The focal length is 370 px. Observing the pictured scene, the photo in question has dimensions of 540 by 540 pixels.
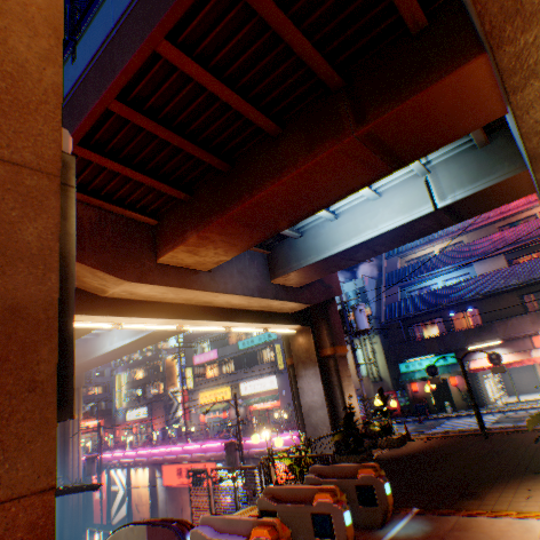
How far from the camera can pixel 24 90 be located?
2067 mm

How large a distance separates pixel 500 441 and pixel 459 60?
44.5 feet

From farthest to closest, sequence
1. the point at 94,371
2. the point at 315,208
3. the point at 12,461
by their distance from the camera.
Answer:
the point at 94,371 → the point at 315,208 → the point at 12,461

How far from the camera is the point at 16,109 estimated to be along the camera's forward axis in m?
2.00

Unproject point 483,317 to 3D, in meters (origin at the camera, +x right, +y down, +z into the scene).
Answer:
(15.44, 3.45, 26.01)

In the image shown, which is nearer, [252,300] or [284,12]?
[284,12]

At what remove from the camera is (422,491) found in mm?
9549

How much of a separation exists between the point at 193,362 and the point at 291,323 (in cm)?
3127

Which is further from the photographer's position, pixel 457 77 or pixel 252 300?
pixel 252 300

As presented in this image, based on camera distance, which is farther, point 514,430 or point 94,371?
point 94,371

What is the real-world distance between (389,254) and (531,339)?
13.8 metres

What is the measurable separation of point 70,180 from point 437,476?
40.2 ft

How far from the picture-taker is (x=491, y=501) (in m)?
7.98

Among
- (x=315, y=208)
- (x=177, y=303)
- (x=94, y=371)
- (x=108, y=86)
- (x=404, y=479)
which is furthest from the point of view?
(x=94, y=371)

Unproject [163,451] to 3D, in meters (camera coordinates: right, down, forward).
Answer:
(-8.92, 15.23, 30.83)

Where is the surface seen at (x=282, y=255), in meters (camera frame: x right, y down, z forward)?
(0.53, -0.59, 15.42)

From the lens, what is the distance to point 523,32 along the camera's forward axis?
15.3 feet

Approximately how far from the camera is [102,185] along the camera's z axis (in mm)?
10537

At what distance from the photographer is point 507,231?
1071 inches

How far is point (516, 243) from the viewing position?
26.0 meters

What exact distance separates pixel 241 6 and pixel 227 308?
35.5ft

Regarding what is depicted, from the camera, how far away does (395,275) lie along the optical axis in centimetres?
3231

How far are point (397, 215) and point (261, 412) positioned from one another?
3398cm
